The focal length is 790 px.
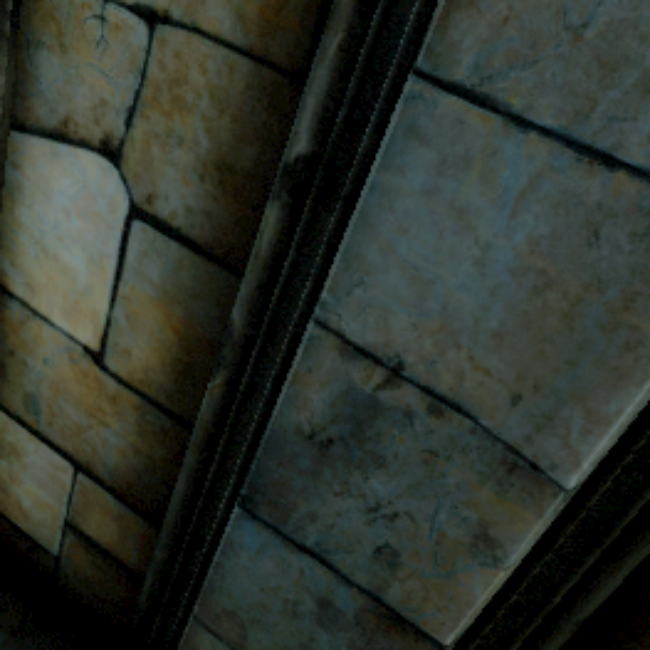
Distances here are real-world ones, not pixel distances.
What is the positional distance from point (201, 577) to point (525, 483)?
37.3 inches

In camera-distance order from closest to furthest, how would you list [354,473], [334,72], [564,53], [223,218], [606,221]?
[564,53] < [606,221] < [334,72] < [354,473] < [223,218]

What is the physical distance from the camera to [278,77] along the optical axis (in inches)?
53.1

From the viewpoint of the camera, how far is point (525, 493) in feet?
4.17

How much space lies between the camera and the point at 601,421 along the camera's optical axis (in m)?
1.15

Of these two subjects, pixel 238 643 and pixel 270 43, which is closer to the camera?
pixel 270 43

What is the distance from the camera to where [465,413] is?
125cm

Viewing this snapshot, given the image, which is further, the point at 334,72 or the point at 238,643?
the point at 238,643

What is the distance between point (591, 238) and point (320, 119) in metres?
0.51

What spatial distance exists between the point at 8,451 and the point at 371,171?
5.45 ft

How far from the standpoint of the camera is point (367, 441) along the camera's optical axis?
1371 mm

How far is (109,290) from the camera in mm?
1799

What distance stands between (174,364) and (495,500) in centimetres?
82

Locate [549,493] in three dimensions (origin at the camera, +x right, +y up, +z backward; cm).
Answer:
(33, -25, -125)

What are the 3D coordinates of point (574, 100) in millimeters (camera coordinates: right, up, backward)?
(298, 276, -961)

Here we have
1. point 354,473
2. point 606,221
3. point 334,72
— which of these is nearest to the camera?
point 606,221

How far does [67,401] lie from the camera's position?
2.07 metres

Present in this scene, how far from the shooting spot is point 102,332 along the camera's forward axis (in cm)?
188

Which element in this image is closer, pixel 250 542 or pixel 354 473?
pixel 354 473

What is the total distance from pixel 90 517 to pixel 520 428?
148 cm

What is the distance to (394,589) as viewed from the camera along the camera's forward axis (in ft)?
4.95

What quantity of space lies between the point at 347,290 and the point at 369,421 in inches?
9.5

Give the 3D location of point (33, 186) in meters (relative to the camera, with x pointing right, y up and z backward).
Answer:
(-0.68, 0.32, -1.76)
